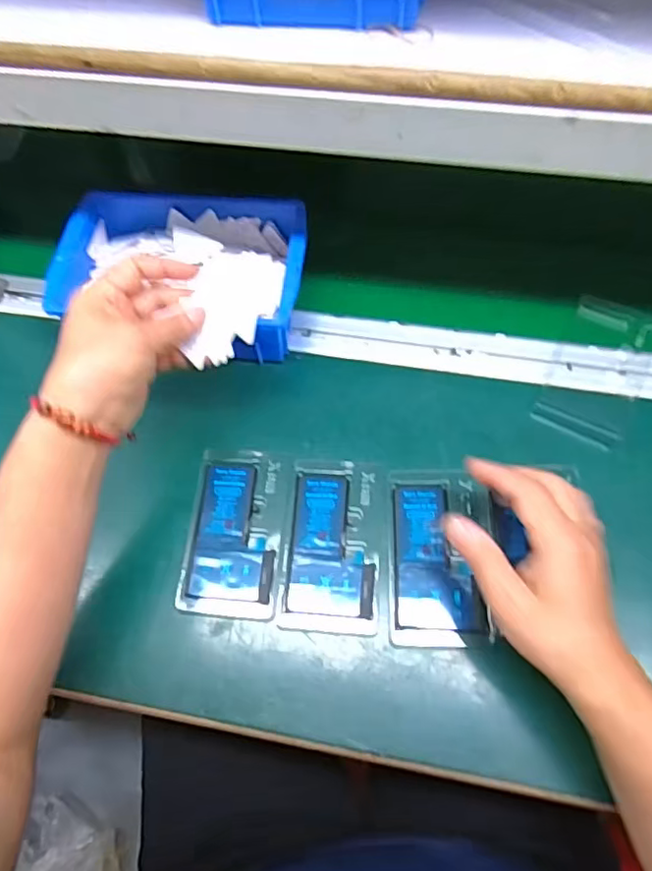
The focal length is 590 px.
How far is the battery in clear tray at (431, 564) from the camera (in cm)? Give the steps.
Endpoints: (443, 474), (443, 648)
Real span ≈ 12.7 cm
Span in pixels = 648 − 474 = 174 px
Depth = focal length × real span ÷ span in pixels = 590 × 12.7 ÷ 174 = 43.1 cm
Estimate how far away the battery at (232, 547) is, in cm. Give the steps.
Endpoints: (241, 452), (223, 617)
Real span ≈ 12.6 cm
Span in pixels = √((241 − 223)² + (617 − 452)²) = 166 px
Depth = focal length × real span ÷ span in pixels = 590 × 12.6 ÷ 166 = 44.8 cm
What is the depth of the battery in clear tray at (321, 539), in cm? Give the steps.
Endpoints: (344, 462), (328, 634)
Real span ≈ 12.7 cm
Span in pixels = √((344 − 328)² + (634 − 462)²) = 173 px
Depth = focal length × real span ÷ span in pixels = 590 × 12.7 ÷ 173 = 43.3 cm
